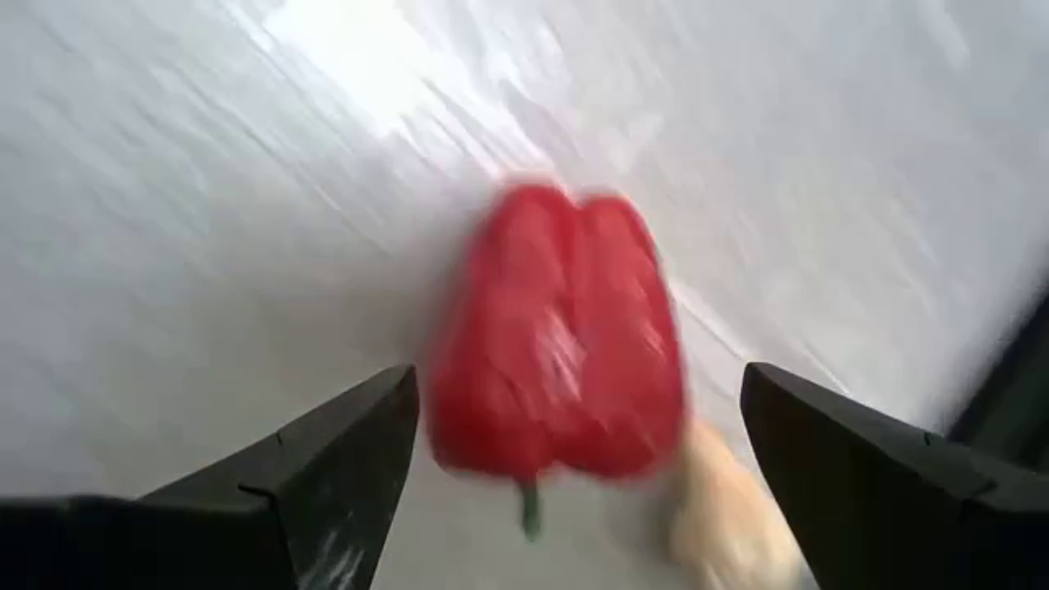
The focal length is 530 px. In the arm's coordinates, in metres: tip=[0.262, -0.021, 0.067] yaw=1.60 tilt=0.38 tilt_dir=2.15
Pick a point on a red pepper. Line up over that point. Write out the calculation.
Red pepper: pixel (564, 361)
Where the gripper would land: (564, 372)
Gap right in the picture ≈ 0.001 m
Gap up in the picture ≈ 0.002 m
Picture right, in the arm's axes = (cos(yaw), sin(yaw)) = (cos(1.60), sin(1.60)) = (-0.029, 1.000)
Picture up, in the arm's axes = (-sin(yaw), cos(yaw)) = (-1.000, -0.029)
Move = gap right · picture right + gap up · picture up = 0.001 · (-0.029, 1.000) + 0.002 · (-1.000, -0.029) = (-0.002, 0.001) m
Target = tip + move = (0.262, -0.021) + (-0.002, 0.001) = (0.260, -0.020) m
Distance to move = √((-0.002)² + 0.001²) = 0.002 m
Lined up already (within 0.02 m)? 0.002 < 0.02, so yes
